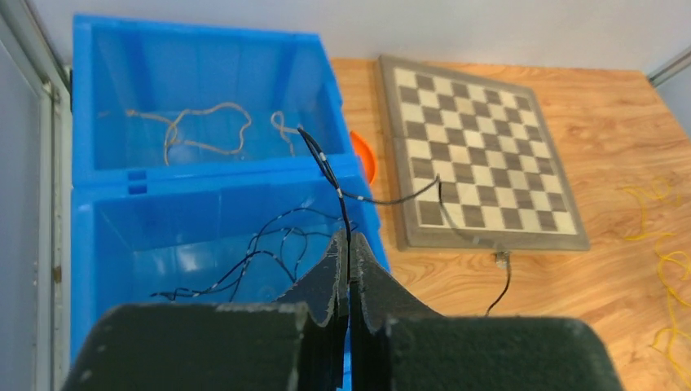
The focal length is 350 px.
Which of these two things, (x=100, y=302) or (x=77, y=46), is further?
(x=77, y=46)

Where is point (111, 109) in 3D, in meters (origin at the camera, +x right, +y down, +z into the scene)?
(-0.208, -0.077, 0.301)

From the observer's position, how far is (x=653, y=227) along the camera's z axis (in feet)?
1.94

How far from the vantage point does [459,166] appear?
0.46 m

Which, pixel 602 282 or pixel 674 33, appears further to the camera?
pixel 674 33

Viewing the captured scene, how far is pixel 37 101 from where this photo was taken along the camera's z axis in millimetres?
376

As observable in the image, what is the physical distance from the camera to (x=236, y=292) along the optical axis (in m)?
0.33

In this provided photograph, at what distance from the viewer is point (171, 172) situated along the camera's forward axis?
24.8 centimetres

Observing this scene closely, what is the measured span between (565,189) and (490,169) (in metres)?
0.13

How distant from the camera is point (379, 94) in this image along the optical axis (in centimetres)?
49.3

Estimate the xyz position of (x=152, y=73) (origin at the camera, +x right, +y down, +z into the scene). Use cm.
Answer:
(-18.8, -11.8, 33.0)

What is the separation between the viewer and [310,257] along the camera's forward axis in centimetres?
36.6

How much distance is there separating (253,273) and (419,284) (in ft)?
0.61

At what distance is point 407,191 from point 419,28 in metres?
0.25

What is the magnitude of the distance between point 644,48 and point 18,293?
107.7 cm

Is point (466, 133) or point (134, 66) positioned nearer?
point (134, 66)

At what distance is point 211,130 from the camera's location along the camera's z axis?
0.39 meters

